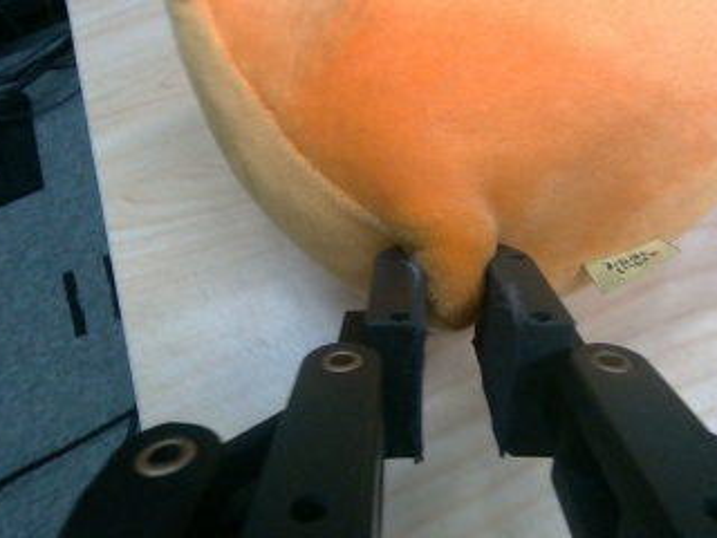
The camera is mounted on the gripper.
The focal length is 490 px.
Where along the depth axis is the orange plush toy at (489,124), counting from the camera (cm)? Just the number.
12.3
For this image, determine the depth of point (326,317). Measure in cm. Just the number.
15.6
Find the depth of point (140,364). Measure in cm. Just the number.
16.1
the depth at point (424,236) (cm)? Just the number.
9.7
